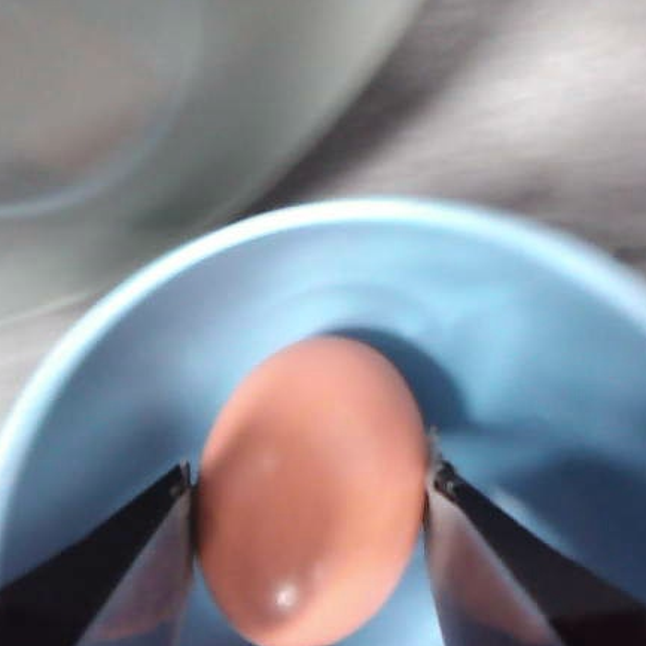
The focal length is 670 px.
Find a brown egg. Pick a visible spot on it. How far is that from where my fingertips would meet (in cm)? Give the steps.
Where the fingertips would meet: pixel (310, 480), depth ≈ 13.4 cm
Brown egg: pixel (310, 493), depth ≈ 11.1 cm
Ahead = object depth − fingertip depth = 11.1 − 13.4 = -2.3 cm
Right of the fingertips ≈ 0.0 cm
Down from the fingertips ≈ -0.2 cm
Total distance = √(ahead² + right² + down²) = √((-2.3)² + 0.0² + (-0.2)²) = 2.3 cm
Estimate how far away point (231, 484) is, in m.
0.115
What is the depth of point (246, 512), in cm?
11.3
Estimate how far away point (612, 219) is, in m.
0.144
